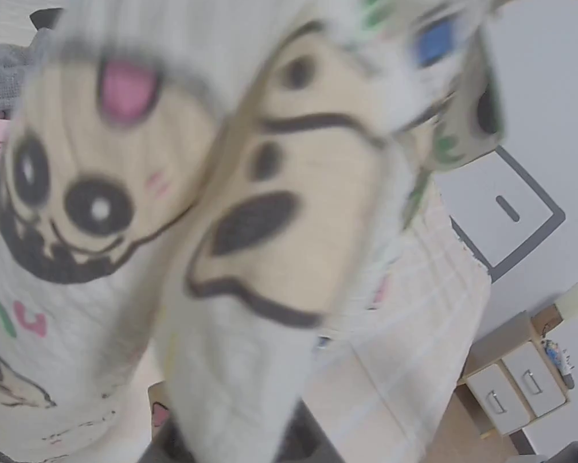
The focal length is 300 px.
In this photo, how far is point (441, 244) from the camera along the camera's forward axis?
104.1cm

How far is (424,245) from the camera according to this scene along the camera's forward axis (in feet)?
2.952

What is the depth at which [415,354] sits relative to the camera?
0.498m

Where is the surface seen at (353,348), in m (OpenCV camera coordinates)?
(0.094, 0.166, 0.414)

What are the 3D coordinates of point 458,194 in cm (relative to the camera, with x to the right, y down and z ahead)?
(86.2, -16.7, 141.4)

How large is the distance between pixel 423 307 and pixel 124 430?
615 millimetres

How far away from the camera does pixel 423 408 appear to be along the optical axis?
0.425 meters

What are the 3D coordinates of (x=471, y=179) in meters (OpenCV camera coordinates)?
(0.922, -0.231, 1.373)

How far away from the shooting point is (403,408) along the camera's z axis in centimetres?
39.5

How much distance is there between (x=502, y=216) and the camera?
1290 mm

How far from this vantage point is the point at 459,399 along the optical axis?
4.135ft

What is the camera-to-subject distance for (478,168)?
4.430 ft

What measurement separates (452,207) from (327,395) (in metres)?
1.388

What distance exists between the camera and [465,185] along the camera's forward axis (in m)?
1.393
